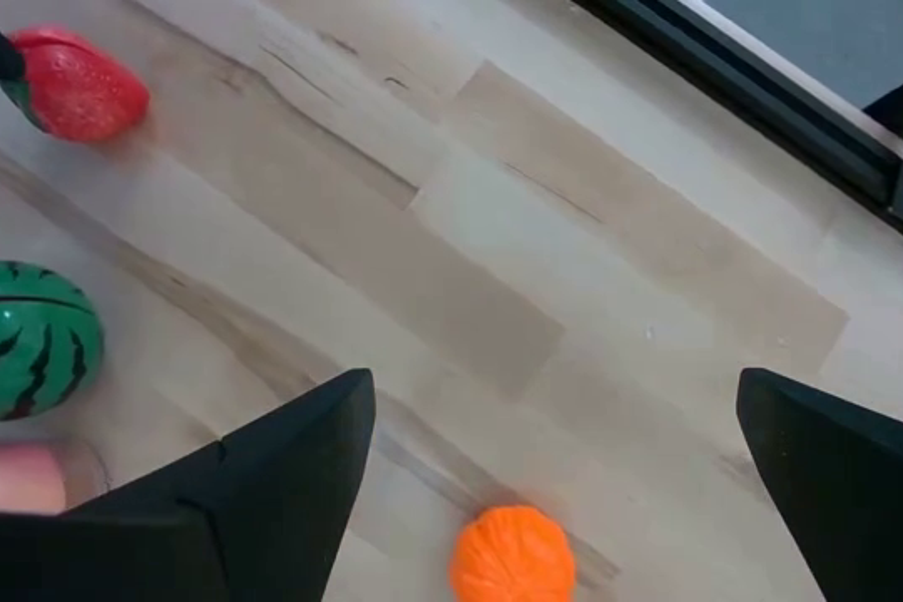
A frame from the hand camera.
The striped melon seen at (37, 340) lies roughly 22 centimetres from the fingertips.
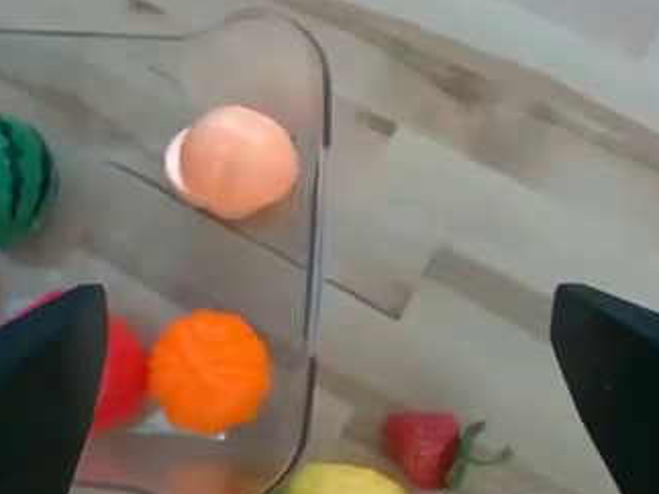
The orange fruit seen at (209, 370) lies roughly 18 centimetres from the fingertips.
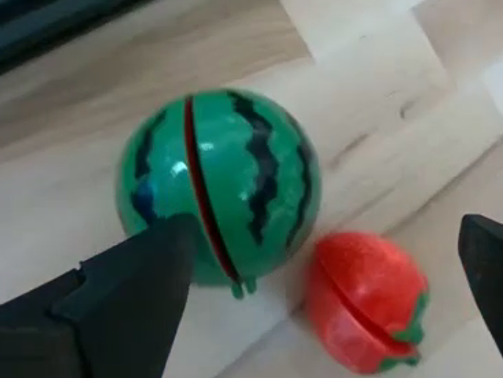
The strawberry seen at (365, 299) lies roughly 5 centimetres from the fingertips.
